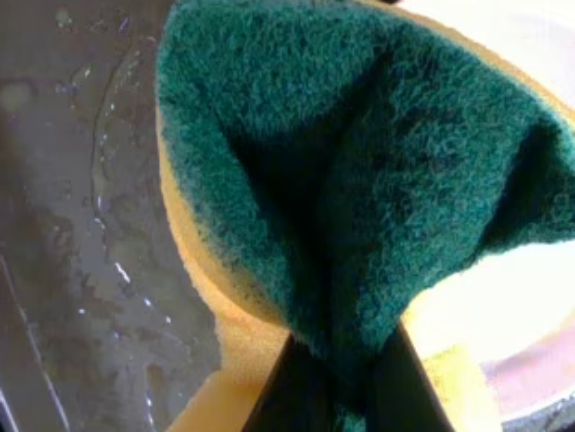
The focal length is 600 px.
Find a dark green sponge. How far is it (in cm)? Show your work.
Location: (375, 164)
Edges: (214, 242), (474, 55)
Size in pixels = √((474 − 214)² + (242 − 55)²) = 320 px
Real size ≈ 4.4 cm
Distance from the camera = focal length × real size / size in pixels = 600 × 4.4 / 320 = 8.2 cm
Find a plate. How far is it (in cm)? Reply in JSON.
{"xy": [564, 303], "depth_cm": 27.2}
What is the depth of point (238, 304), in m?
0.086
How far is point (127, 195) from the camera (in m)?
0.217
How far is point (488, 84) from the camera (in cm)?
8.5
